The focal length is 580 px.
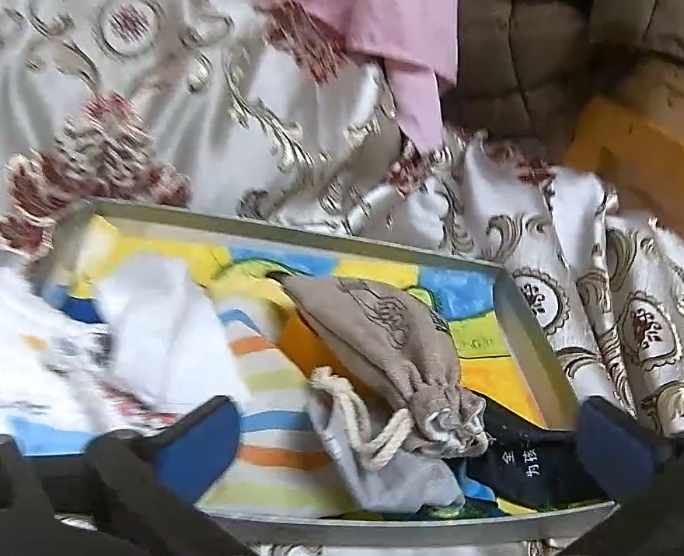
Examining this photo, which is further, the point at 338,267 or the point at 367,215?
the point at 367,215

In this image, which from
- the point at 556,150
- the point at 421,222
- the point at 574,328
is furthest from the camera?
the point at 556,150

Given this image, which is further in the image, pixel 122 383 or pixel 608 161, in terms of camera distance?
pixel 608 161

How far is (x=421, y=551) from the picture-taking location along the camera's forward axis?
0.936 feet

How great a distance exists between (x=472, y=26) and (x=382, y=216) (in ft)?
0.92

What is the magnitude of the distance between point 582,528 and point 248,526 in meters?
0.19

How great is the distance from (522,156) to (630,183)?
12.6 cm

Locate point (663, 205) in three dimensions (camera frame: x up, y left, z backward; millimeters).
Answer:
(75, -335, -541)

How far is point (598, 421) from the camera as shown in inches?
4.87

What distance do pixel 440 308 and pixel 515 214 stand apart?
0.13 meters

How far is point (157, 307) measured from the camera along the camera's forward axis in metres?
0.28

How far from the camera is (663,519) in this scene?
64 millimetres

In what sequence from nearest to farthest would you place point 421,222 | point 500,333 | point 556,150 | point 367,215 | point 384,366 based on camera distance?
1. point 384,366
2. point 500,333
3. point 367,215
4. point 421,222
5. point 556,150

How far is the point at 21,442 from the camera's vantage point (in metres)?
0.23

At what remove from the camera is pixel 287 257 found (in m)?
0.46

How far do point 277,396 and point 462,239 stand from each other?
312 mm

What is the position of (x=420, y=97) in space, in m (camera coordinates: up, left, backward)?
(0.200, -0.084, -0.621)

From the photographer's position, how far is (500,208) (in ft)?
1.76

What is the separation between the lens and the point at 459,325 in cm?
45.8

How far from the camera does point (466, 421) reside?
277 mm

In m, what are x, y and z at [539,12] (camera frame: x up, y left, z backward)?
(0.314, -0.226, -0.605)

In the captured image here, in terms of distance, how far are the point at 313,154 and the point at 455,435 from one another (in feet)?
0.98
